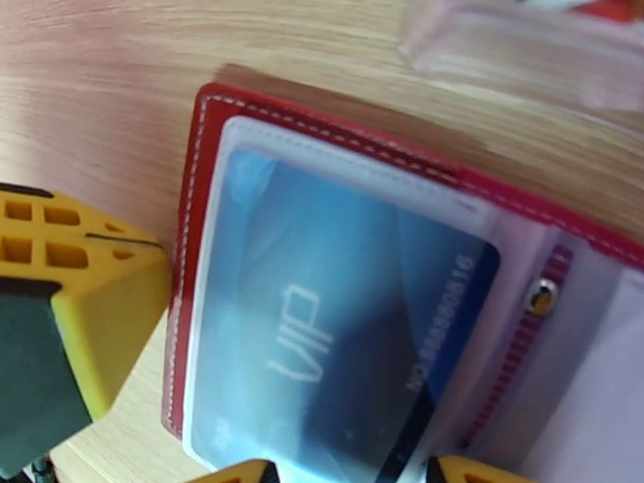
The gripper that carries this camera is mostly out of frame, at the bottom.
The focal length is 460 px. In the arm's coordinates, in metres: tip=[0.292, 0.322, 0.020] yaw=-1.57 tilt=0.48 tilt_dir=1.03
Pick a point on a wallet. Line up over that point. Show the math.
Wallet: pixel (384, 309)
Spot straight below the gripper: (358, 476)
Error right in the picture: about 0.005 m
Error up in the picture: about 0.040 m
Picture right, in the arm's axes = (cos(yaw), sin(yaw)) = (cos(-1.57), sin(-1.57)) = (0.001, -1.000)
Picture up, in the arm's axes = (-sin(yaw), cos(yaw)) = (1.000, 0.001)
Move = error right * picture right + error up * picture up = 0.005 * (0.001, -1.000) + 0.040 * (1.000, 0.001) = (0.040, -0.005) m
Target = tip + move = (0.292, 0.322) + (0.040, -0.005) = (0.332, 0.317) m
Length of the move = sqrt(0.040^2 + (-0.005)^2) = 0.040 m
Lined up already (within 0.02 m)? 0.040 >= 0.02, so no
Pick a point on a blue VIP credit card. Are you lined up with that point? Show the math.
Blue VIP credit card: pixel (345, 297)
Spot straight below the gripper: (358, 476)
Error right in the picture: about -0.002 m
Error up in the picture: about 0.042 m
Picture right, in the arm's axes = (cos(yaw), sin(yaw)) = (cos(-1.57), sin(-1.57)) = (0.001, -1.000)
Picture up, in the arm's axes = (-sin(yaw), cos(yaw)) = (1.000, 0.001)
Move = error right * picture right + error up * picture up = -0.002 * (0.001, -1.000) + 0.042 * (1.000, 0.001) = (0.042, 0.002) m
Target = tip + move = (0.292, 0.322) + (0.042, 0.002) = (0.334, 0.324) m
Length of the move = sqrt(0.042^2 + 0.002^2) = 0.042 m
Lined up (within 0.02 m)? 0.042 >= 0.02, so no
